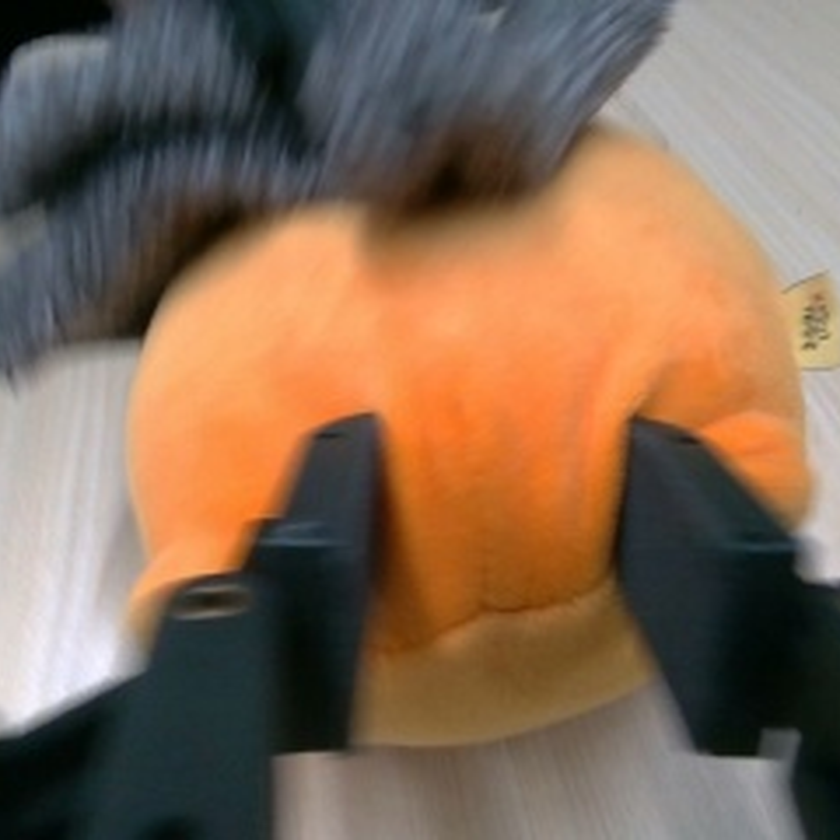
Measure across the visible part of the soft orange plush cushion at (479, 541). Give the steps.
True size ≈ 7.2 cm
Opposite edges: (391, 223), (531, 725)
Size in pixels = sqrt((531 - 391)^2 + (725 - 223)^2) = 521 px
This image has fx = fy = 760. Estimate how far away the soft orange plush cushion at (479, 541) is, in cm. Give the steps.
Distance from the camera = focal length * true size / size in pixels = 760 * 7.2 / 521 = 10.5 cm
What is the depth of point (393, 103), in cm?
9.6
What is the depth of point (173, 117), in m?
0.104
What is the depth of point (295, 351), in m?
0.096
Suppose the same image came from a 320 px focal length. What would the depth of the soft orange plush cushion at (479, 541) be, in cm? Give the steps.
Distance from the camera = focal length * true size / size in pixels = 320 * 7.2 / 521 = 4.4 cm
